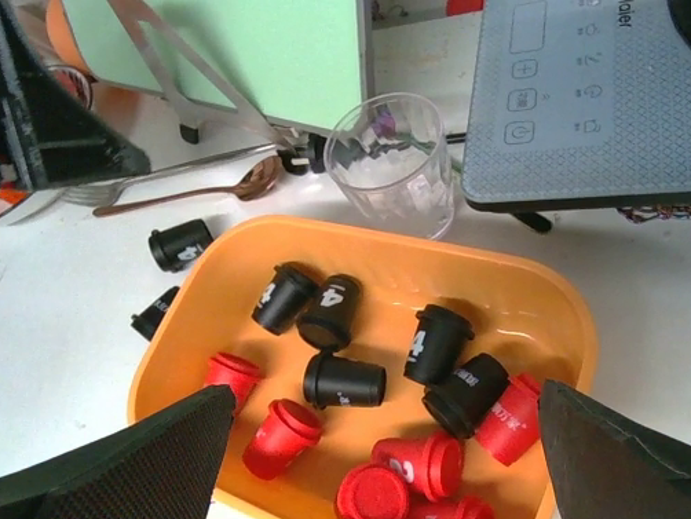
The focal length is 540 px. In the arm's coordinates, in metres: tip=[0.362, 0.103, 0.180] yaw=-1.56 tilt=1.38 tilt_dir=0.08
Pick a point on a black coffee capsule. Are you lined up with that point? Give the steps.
Black coffee capsule: at (461, 399)
Spot straight below the gripper: (469, 496)
Offset right in the image ≈ 0.001 m
Offset up in the image ≈ 0.049 m
Image right, in the arm's axes = (cos(yaw), sin(yaw)) = (cos(-1.56), sin(-1.56)) = (0.011, -1.000)
Image up, in the arm's axes = (-sin(yaw), cos(yaw)) = (1.000, 0.011)
Move = offset right · image right + offset up · image up = 0.001 · (0.011, -1.000) + 0.049 · (1.000, 0.011) = (0.049, 0.000) m
Target = tip + move = (0.362, 0.103) + (0.049, 0.000) = (0.411, 0.103) m
Distance to move = √(0.049² + 0.000²) = 0.049 m
Lined up (within 0.02 m)? 0.049 ≥ 0.02, so no
